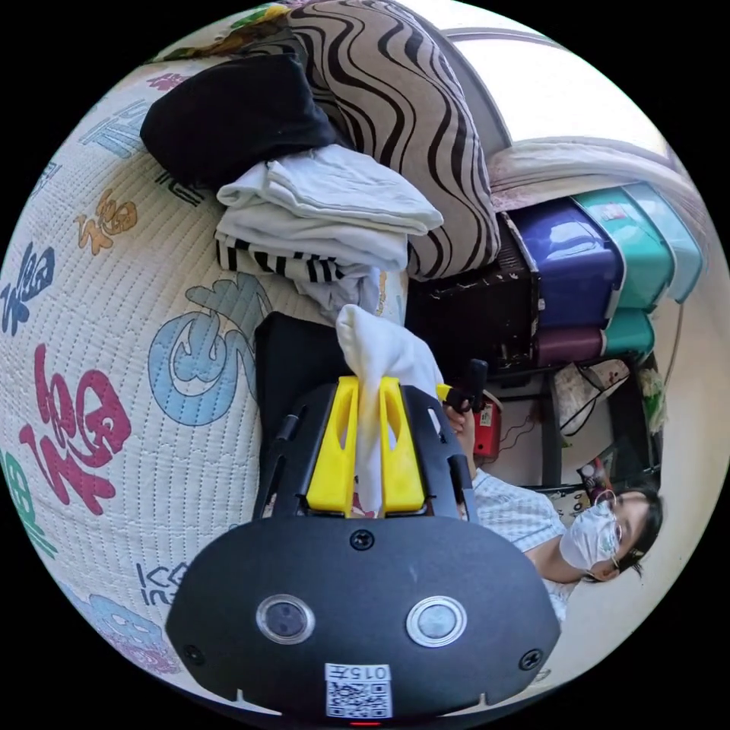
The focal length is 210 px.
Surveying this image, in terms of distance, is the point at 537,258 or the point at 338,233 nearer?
the point at 338,233

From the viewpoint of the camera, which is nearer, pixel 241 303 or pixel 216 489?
pixel 216 489

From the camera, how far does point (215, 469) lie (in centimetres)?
13.2

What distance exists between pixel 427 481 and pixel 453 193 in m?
0.568

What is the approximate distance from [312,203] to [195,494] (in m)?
0.223

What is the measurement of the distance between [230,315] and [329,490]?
0.566ft

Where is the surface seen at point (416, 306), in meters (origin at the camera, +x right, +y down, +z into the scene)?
(0.206, -0.283, 0.877)

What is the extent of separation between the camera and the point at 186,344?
0.129 meters

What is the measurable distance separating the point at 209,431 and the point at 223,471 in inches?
1.33

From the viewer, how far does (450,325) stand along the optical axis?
2.983 ft

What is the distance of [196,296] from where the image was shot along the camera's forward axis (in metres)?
0.136

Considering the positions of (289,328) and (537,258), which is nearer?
(289,328)

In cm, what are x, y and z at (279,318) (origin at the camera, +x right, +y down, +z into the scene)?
(-8.0, -4.8, 17.8)

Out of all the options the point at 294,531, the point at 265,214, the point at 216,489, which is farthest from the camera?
the point at 216,489

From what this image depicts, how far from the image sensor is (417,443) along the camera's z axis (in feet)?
0.259

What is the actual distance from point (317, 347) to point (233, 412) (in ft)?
0.319

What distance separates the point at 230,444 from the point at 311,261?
16.8cm

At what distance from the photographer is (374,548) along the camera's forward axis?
0.043m

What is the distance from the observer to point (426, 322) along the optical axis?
94.0 cm

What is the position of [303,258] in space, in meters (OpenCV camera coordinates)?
(-0.053, -0.093, 0.154)

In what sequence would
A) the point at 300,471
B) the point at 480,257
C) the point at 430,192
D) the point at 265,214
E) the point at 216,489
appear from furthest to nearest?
the point at 480,257
the point at 430,192
the point at 216,489
the point at 265,214
the point at 300,471

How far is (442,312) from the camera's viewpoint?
2.802ft

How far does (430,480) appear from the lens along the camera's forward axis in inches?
2.59
